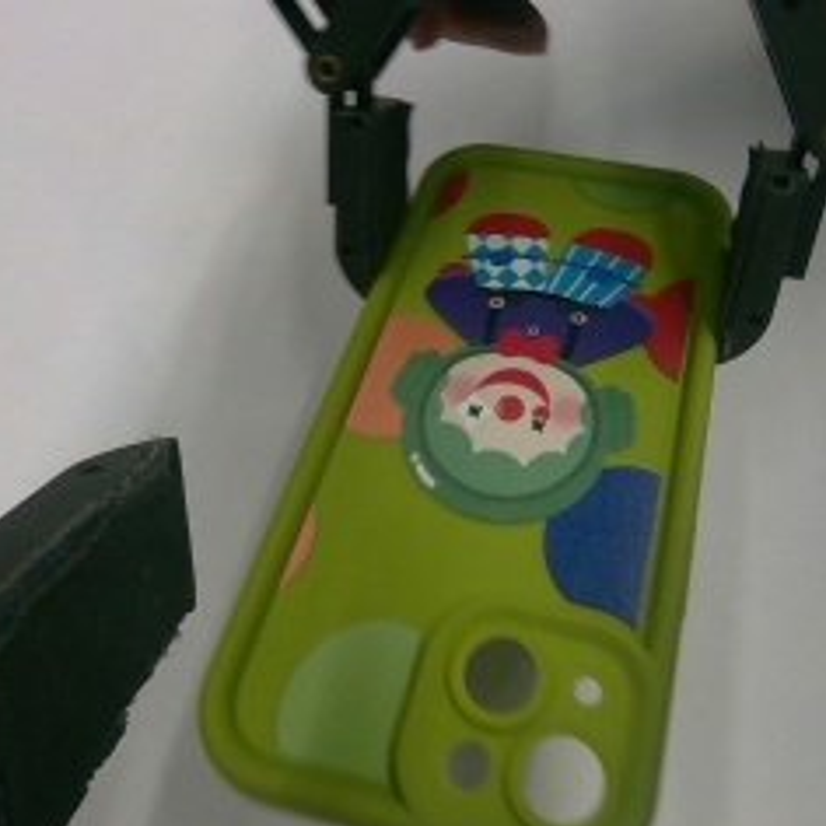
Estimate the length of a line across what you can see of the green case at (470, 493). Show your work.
Real size: about 7.2 cm
Edge pixels: (297, 468), (692, 527)
Size in pixels = sqrt((692 - 297)^2 + (527 - 468)^2) = 399 px
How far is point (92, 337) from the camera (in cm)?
23.0
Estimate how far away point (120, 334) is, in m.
0.23
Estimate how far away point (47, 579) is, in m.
0.06
